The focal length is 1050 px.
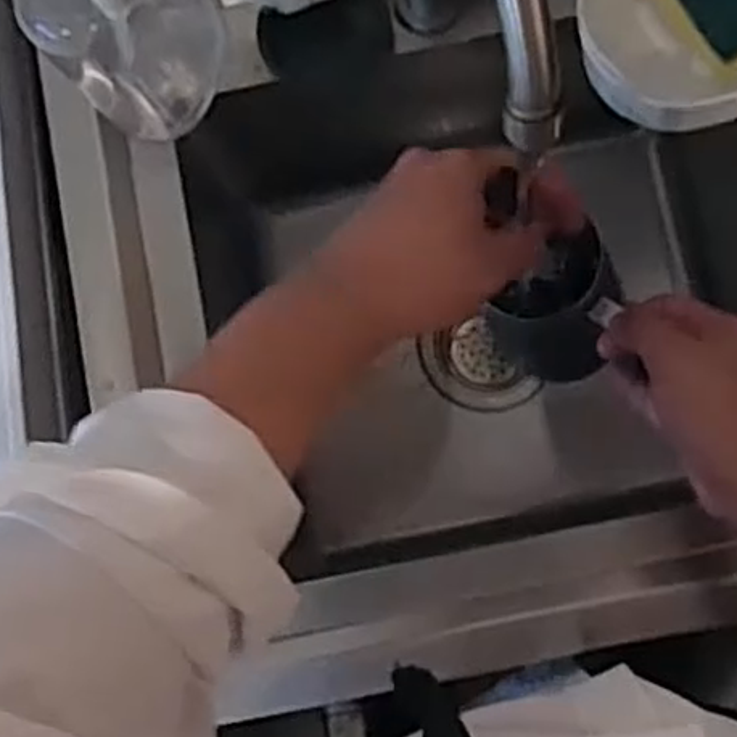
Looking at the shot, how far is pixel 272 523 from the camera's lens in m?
0.421

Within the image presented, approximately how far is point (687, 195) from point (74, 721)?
62.0 cm

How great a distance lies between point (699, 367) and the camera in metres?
0.511

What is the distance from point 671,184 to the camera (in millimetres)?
827

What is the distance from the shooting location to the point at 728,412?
0.497 meters

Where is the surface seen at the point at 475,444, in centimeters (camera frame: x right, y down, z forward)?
(8.6, 6.2, 84.6)

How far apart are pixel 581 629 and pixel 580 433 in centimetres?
23.9

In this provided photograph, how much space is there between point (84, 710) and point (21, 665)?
0.027 metres

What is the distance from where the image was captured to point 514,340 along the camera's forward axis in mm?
683

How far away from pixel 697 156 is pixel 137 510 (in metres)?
0.564

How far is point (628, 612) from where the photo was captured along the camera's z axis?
0.621 m

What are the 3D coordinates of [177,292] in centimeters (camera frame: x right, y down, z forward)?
(-11.6, -4.7, 64.5)

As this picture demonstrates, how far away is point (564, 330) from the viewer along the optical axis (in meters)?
0.662

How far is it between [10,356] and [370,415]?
1.082ft

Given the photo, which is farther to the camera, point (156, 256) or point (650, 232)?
point (650, 232)

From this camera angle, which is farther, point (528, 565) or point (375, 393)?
point (375, 393)

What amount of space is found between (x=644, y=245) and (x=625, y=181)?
56 millimetres

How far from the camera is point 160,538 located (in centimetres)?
37.6

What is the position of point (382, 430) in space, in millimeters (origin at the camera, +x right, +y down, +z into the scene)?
(12, 51, 877)

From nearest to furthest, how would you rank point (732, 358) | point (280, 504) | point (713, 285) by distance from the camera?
point (280, 504), point (732, 358), point (713, 285)

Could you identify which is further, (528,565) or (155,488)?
(528,565)

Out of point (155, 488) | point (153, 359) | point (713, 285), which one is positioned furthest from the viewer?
point (713, 285)

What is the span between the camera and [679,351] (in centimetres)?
51.9
